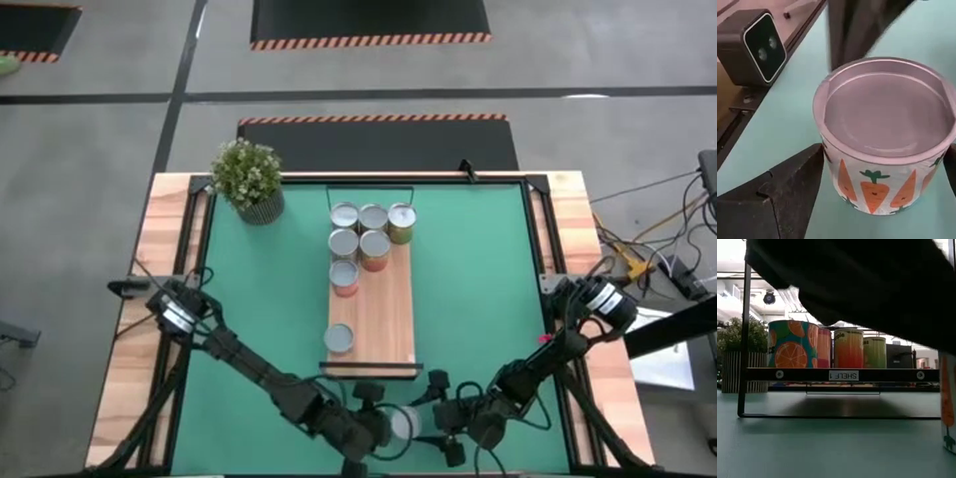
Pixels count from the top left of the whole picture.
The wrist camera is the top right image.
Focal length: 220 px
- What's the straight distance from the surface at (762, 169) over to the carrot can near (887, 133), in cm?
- About 9.3 centimetres, straight-line.
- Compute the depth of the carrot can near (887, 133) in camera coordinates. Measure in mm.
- Estimated at 92 millimetres.
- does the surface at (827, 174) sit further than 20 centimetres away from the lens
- No
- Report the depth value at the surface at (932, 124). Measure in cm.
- The depth is 8.9 centimetres.
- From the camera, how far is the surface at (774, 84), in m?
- The camera is 0.205 metres from the surface at (774, 84).
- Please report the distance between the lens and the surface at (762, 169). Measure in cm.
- 14.9 centimetres, roughly.
